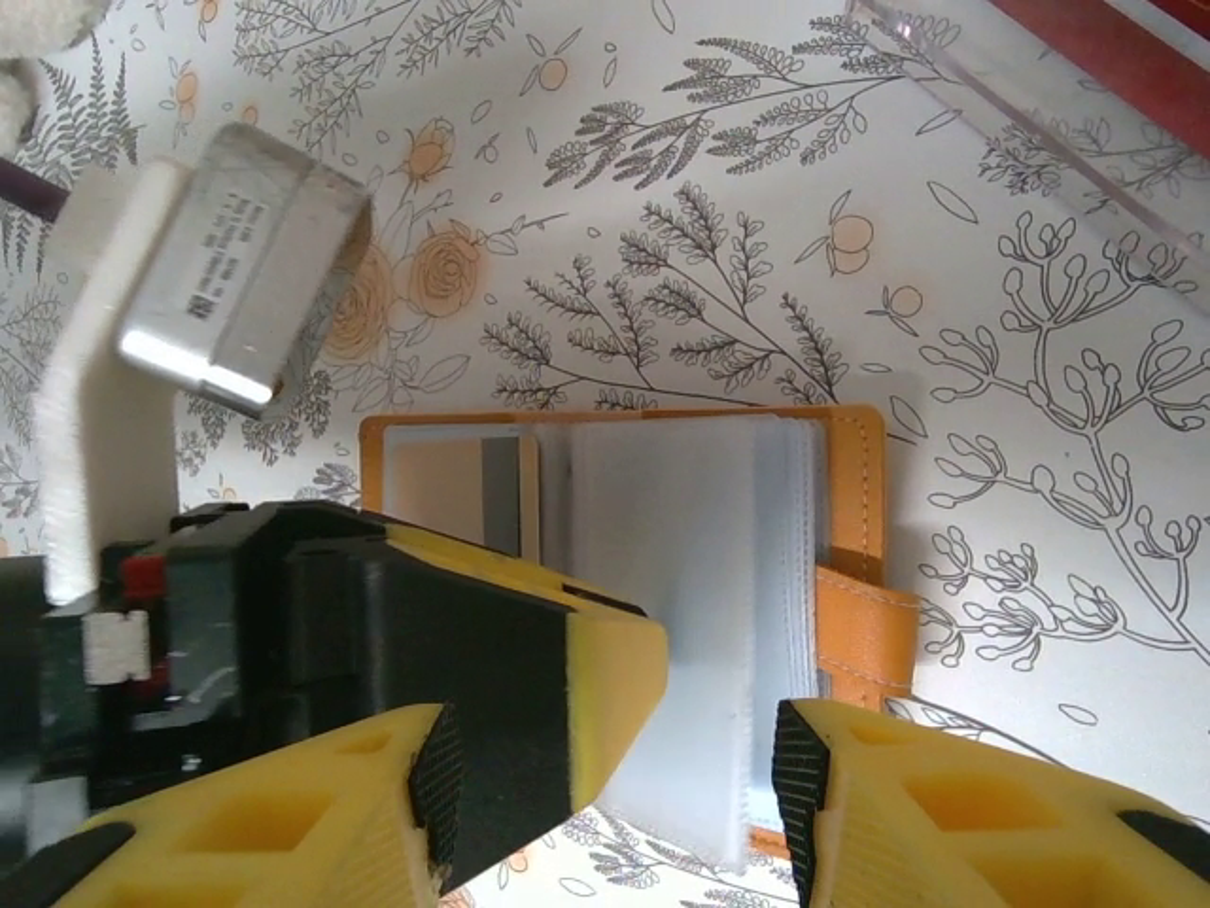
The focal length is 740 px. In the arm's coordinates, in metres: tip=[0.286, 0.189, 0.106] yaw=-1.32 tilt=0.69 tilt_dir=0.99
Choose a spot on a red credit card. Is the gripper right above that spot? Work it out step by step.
Red credit card: pixel (1154, 76)
Where the gripper would land: (791, 627)
Error right in the image ≈ 0.070 m
Error up in the image ≈ 0.103 m
Image right, in the arm's axes = (cos(yaw), sin(yaw)) = (cos(-1.32), sin(-1.32)) = (0.248, -0.969)
Image up, in the arm's axes = (-sin(yaw), cos(yaw)) = (0.969, 0.248)
Move = error right × image right + error up × image up = 0.070 × (0.248, -0.969) + 0.103 × (0.969, 0.248) = (0.117, -0.042) m
Goal = tip + move = (0.286, 0.189) + (0.117, -0.042) = (0.403, 0.147) m
Length of the move = √(0.117² + (-0.042)²) = 0.124 m
Lined up (within 0.02 m)? 0.124 ≥ 0.02, so no
